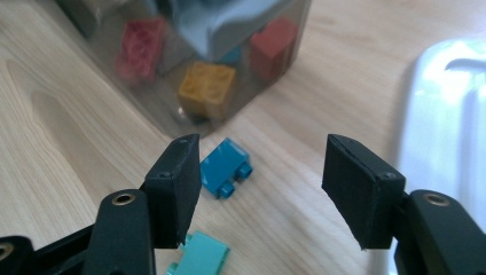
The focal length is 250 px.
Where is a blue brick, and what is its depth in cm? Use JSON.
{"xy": [227, 167], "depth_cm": 14.7}
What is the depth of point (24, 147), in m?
0.19
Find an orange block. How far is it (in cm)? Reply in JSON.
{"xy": [204, 94], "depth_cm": 13.5}
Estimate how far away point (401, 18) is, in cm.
21.3
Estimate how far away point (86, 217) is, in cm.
15.7
